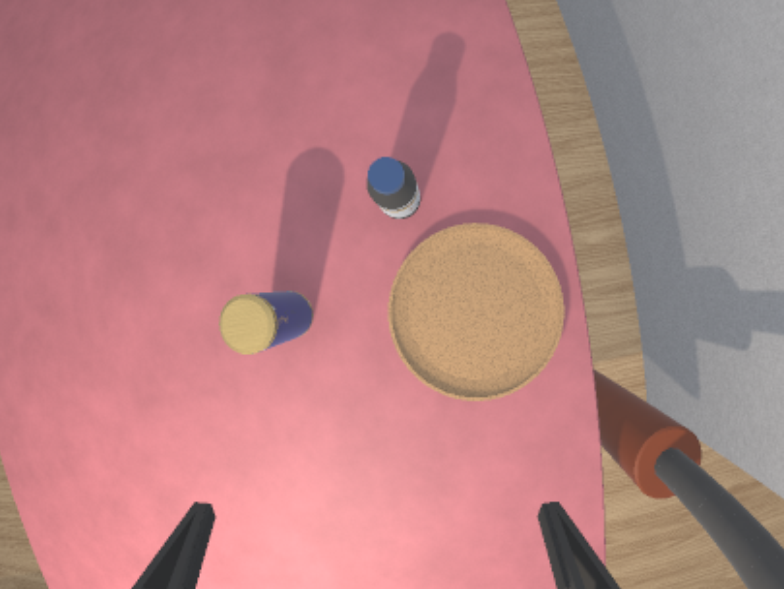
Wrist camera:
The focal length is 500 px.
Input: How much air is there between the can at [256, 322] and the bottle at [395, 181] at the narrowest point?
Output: around 12.6 cm
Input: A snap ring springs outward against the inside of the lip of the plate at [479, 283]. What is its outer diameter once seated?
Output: around 17.8 cm
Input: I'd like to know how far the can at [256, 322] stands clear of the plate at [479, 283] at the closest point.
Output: around 8.4 cm
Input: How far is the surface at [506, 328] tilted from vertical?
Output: around 90 degrees
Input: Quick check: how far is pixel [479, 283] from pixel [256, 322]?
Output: around 23.6 cm
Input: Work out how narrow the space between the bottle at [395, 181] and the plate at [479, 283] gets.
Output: around 3.1 cm
